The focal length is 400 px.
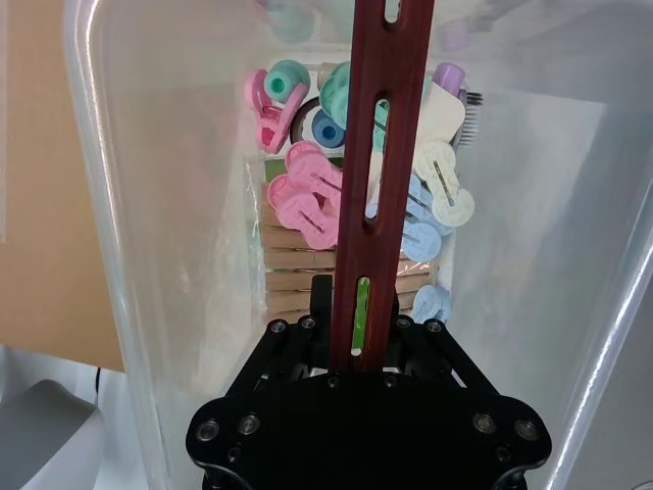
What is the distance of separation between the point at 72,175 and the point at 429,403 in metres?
0.43

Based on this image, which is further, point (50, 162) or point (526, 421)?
point (50, 162)

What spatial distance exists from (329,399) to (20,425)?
0.52 metres

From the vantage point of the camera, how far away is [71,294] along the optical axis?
450 mm

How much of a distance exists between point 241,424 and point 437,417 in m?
0.05

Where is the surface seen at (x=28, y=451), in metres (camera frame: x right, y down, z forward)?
(-0.336, 0.234, 0.450)

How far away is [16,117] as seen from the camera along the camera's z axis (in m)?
0.39

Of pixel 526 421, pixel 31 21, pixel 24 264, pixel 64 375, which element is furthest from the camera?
pixel 64 375

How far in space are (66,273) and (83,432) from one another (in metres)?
0.21

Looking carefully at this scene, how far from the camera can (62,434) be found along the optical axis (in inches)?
18.66

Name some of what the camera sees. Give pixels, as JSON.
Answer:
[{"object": "reddish-brown bar", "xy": [380, 153]}]

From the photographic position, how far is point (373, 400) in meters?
0.12

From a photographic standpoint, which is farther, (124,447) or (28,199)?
(124,447)

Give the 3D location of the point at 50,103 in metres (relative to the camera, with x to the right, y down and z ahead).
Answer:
(-0.267, -0.138, 0.386)

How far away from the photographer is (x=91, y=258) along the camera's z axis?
437 mm

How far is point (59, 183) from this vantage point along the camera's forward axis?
16.20 inches

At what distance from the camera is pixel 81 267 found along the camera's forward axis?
0.44 meters

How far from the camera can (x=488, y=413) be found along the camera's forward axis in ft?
0.37
